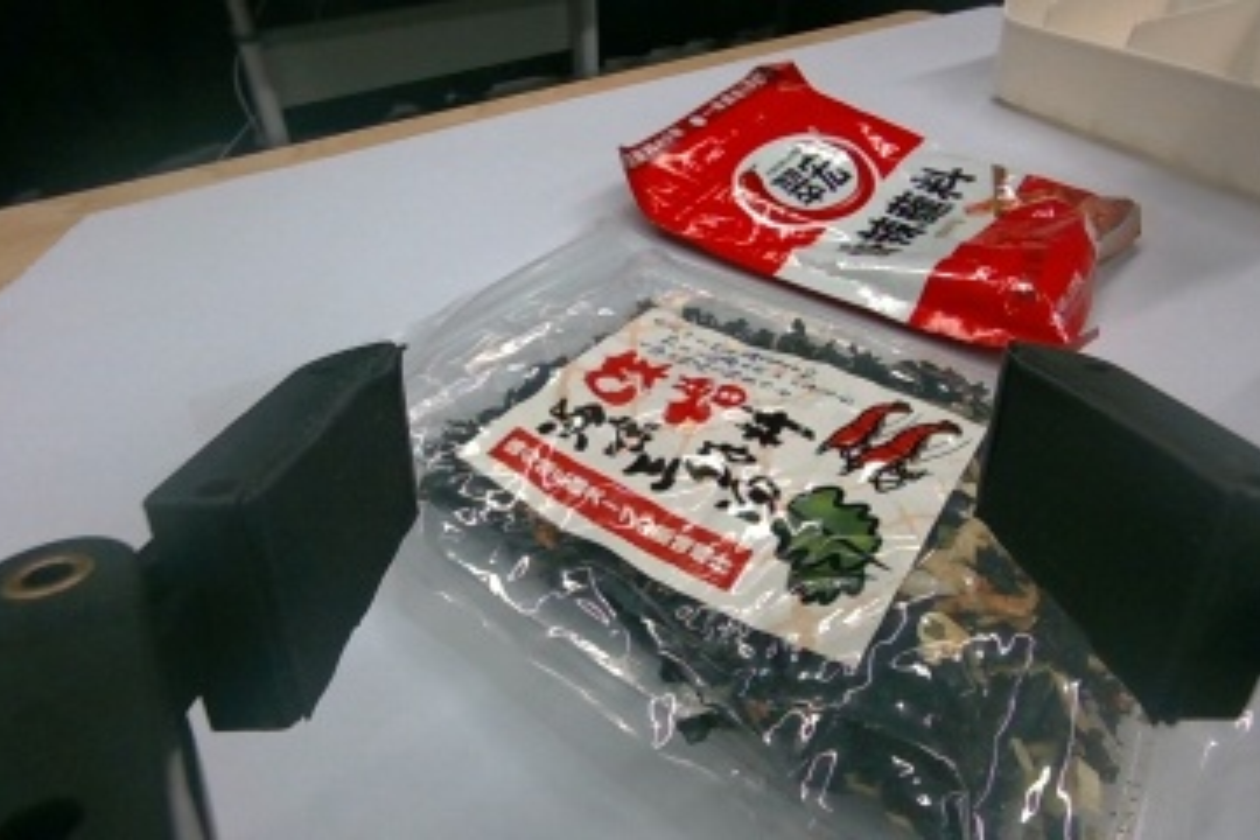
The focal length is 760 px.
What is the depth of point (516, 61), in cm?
182.3
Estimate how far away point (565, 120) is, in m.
0.453
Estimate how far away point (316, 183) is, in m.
0.386
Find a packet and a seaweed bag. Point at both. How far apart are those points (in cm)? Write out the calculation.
Packet: at (957, 243), depth ≈ 31.8 cm
Seaweed bag: at (694, 442), depth ≈ 21.6 cm
Gap across the image ≈ 14.2 cm
Depth gap = 31.8 − 21.6 = 10.2 cm
Total distance = √(gap across the image² + depth gap²) = √(14.2² + 10.2²) = 17.5 cm
